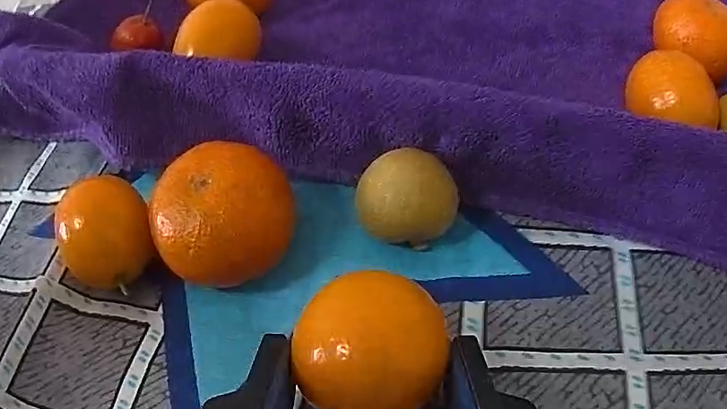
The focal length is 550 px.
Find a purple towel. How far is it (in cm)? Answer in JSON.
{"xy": [448, 30], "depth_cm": 21.6}
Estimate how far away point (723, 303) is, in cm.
13.2
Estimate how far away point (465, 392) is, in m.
0.098
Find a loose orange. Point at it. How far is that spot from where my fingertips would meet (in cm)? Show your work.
Where the fingertips would meet: at (373, 362), depth ≈ 12.9 cm
Loose orange: at (370, 346), depth ≈ 10.3 cm
Forward = object depth - fingertip depth = 10.3 - 12.9 = -2.6 cm
Right of the fingertips ≈ -0.1 cm
Down from the fingertips ≈ -1.1 cm
Distance = √(forward² + right² + down²) = √((-2.6)² + (-0.1)² + (-1.1)²) = 2.8 cm
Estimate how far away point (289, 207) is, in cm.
14.6
